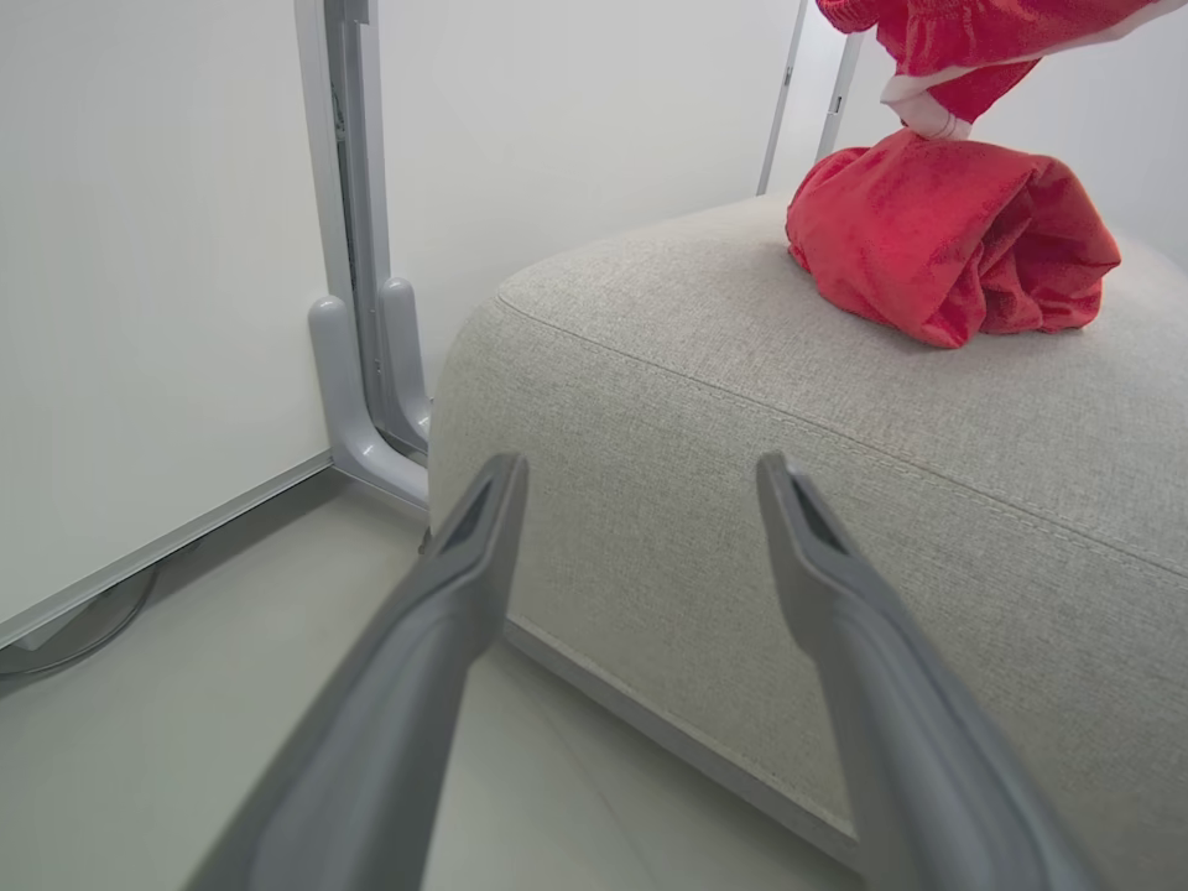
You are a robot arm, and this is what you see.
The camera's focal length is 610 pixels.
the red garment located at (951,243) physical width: 4.1 inches
